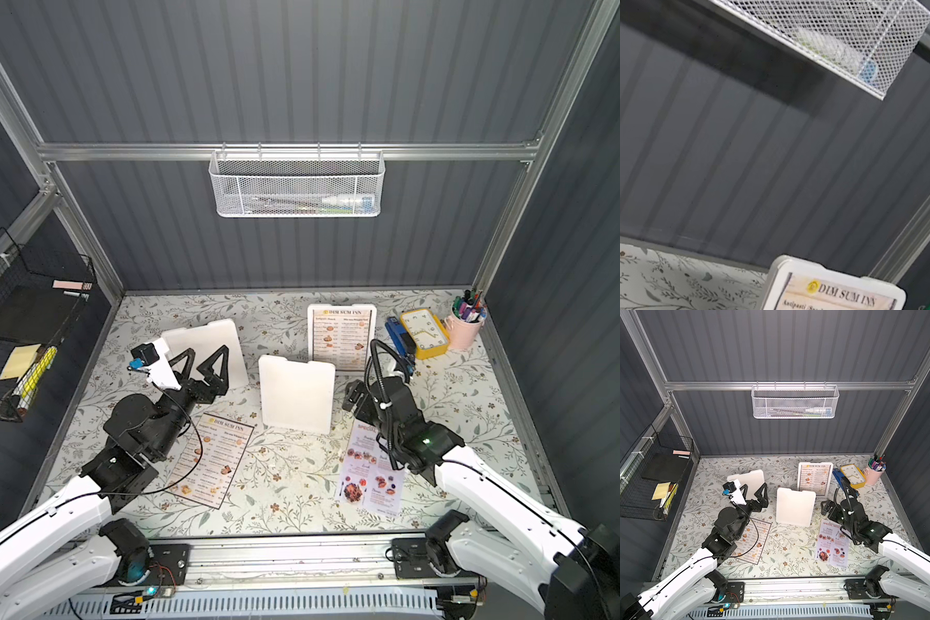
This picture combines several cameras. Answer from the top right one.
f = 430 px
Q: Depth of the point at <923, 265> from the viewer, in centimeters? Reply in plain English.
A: Relative to the camera, the point at <923, 265> sits at a depth of 91.9 cm.
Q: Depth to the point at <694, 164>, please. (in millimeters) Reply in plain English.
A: Along the camera's viewing axis, the point at <694, 164> is 642 mm out.
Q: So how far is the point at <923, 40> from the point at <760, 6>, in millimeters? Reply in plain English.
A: The distance separating the point at <923, 40> and the point at <760, 6> is roughly 343 mm.
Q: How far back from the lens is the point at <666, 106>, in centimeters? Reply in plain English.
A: From the viewpoint of this photo, the point at <666, 106> is 57.6 cm away.
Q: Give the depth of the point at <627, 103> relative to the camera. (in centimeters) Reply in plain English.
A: The distance from the camera to the point at <627, 103> is 54.9 cm.
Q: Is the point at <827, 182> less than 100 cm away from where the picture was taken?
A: yes
